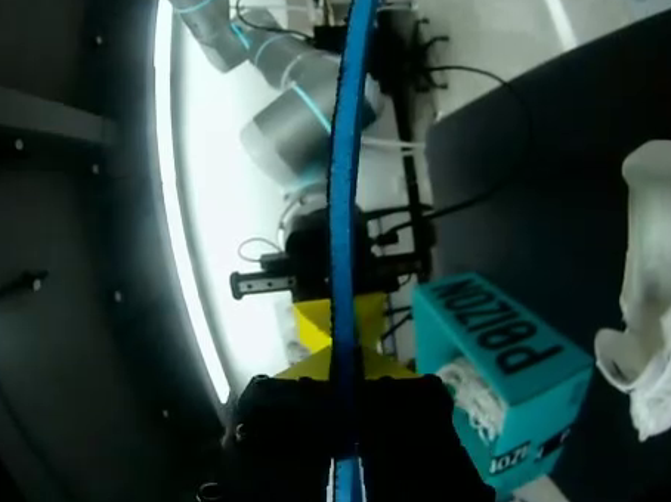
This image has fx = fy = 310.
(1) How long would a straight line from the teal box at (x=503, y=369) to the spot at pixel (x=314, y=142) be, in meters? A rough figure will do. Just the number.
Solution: 0.37
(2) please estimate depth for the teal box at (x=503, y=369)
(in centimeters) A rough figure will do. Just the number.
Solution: 35
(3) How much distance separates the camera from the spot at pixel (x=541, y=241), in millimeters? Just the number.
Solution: 409
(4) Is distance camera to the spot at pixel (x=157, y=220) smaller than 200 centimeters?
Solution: No
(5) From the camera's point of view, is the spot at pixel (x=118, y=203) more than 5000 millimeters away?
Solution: No
